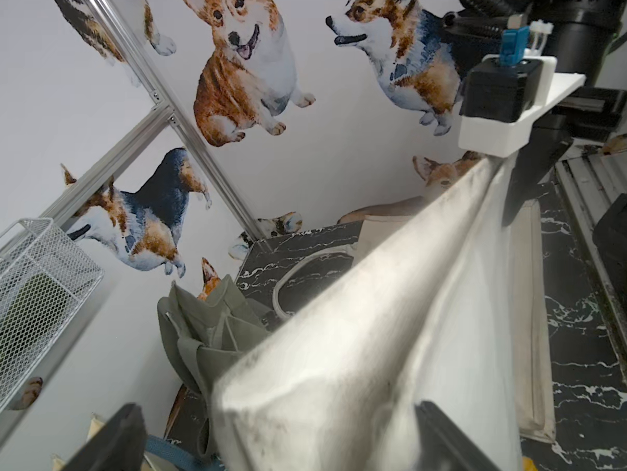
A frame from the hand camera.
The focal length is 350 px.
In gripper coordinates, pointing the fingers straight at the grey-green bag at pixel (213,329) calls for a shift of 9.3 centimetres left and 25.1 centimetres down.
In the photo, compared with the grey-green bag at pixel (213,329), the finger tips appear lower.
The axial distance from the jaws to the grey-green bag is 30.6 centimetres.
